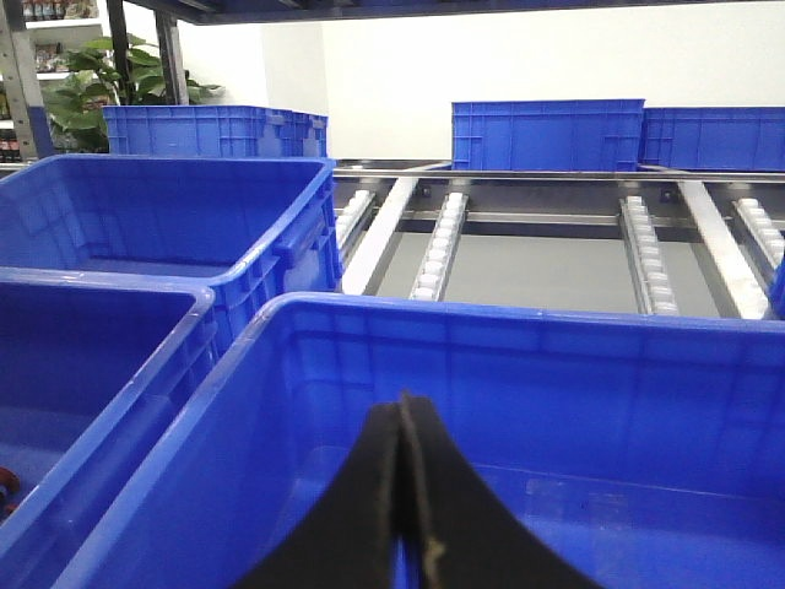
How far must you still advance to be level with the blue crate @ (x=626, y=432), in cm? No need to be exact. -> 31cm.
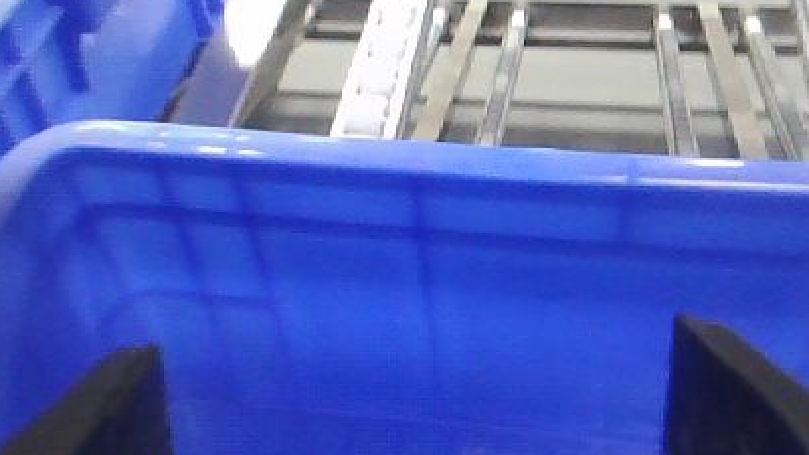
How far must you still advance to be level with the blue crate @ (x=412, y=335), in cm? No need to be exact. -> 24cm.
